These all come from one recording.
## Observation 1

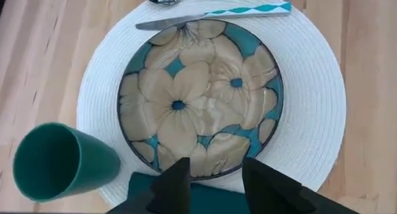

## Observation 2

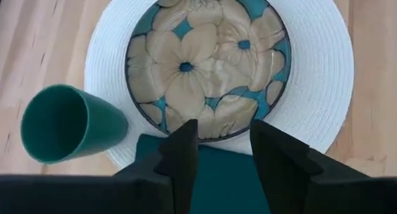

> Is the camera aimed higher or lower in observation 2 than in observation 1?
lower
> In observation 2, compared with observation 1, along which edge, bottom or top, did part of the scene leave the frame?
top
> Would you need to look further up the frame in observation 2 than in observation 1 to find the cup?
yes
